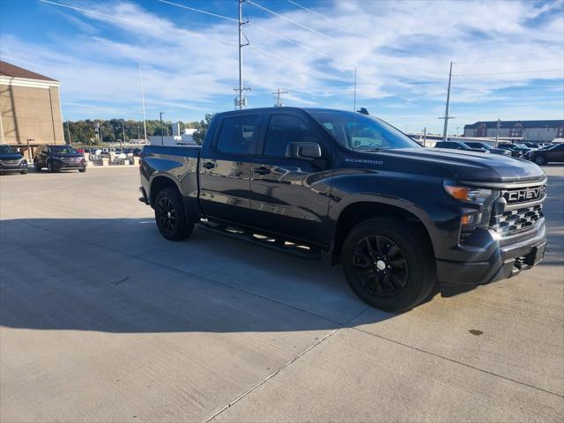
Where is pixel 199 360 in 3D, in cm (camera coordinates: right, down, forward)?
(-62, 112, 295)

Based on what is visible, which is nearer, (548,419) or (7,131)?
(548,419)

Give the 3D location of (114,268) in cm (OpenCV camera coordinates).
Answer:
(-215, 73, 503)

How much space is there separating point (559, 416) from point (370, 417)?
1.13 meters

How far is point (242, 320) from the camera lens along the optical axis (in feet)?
11.7

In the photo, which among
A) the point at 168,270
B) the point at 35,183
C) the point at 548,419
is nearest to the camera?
the point at 548,419

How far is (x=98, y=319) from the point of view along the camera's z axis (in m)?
3.62

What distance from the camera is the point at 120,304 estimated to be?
3.93m

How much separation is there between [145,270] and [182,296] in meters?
1.05

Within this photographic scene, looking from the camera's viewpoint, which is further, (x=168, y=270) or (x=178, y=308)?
(x=168, y=270)

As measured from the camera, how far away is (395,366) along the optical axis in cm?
288

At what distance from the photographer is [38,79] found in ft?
132

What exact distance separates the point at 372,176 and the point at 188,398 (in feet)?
7.84

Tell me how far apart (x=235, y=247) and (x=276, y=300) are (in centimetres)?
216

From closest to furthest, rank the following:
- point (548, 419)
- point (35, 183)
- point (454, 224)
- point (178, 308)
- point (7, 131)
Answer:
1. point (548, 419)
2. point (454, 224)
3. point (178, 308)
4. point (35, 183)
5. point (7, 131)

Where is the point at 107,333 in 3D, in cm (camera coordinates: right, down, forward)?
(-150, 104, 336)

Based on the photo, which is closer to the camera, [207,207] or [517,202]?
[517,202]

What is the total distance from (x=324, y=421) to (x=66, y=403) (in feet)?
5.35

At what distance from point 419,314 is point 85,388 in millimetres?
2847

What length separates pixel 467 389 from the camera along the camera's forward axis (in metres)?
2.62

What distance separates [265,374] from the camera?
278cm

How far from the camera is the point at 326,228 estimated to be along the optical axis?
4.11 m

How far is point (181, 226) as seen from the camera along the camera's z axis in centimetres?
611
